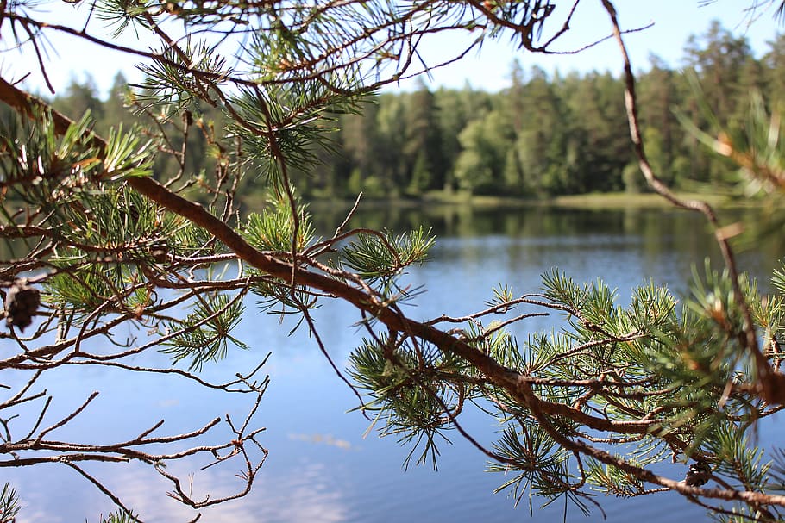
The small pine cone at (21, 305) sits 104 cm from the camera.
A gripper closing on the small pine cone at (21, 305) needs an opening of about 3 cm.
